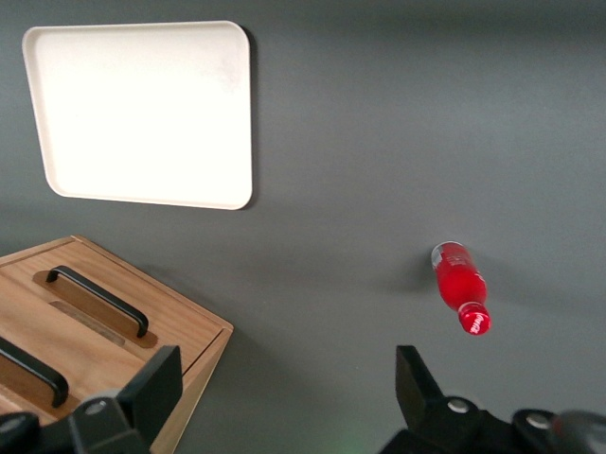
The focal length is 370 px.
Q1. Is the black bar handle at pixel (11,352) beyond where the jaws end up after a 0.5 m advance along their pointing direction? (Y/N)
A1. N

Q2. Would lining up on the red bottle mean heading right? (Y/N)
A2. Y

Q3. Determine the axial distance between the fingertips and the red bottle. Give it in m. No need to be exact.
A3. Roughly 0.25 m.

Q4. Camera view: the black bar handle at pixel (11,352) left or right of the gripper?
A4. Going by the photo, left.

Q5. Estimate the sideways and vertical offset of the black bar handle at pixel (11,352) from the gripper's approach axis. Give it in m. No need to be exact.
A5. Go 0.31 m to the left and 0.11 m down.

